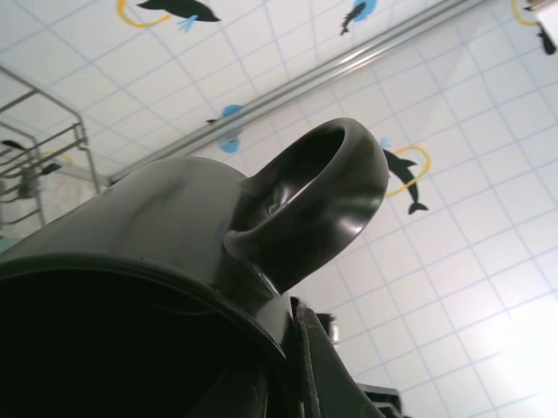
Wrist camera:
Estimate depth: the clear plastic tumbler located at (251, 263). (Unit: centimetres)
I'd need a view that shows the clear plastic tumbler, and this one doesn't.

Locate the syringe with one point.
The camera can't see the syringe from here.

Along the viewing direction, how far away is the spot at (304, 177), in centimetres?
Roughly 12.5 cm

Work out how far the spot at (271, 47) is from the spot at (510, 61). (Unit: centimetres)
Roughly 47.7 cm

